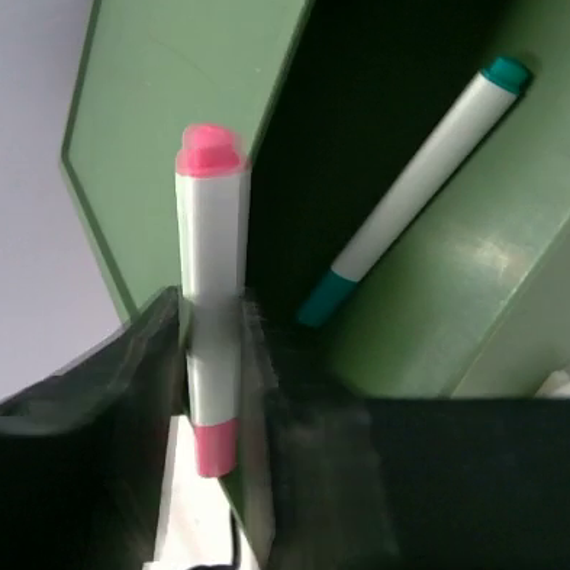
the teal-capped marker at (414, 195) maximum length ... 119 millimetres.
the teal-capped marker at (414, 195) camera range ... 187 millimetres.
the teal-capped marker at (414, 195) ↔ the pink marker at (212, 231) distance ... 92 millimetres.
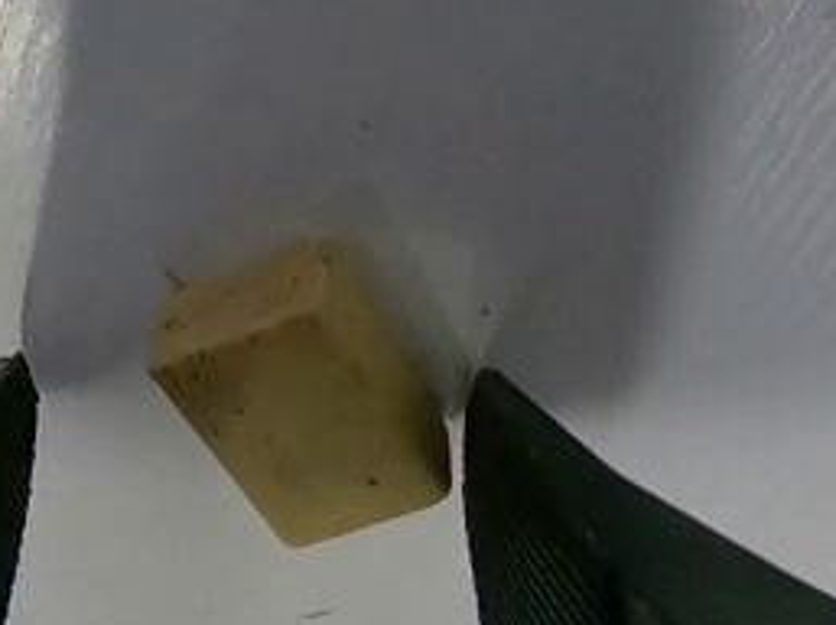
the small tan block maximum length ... 35 millimetres.
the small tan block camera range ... 139 millimetres.
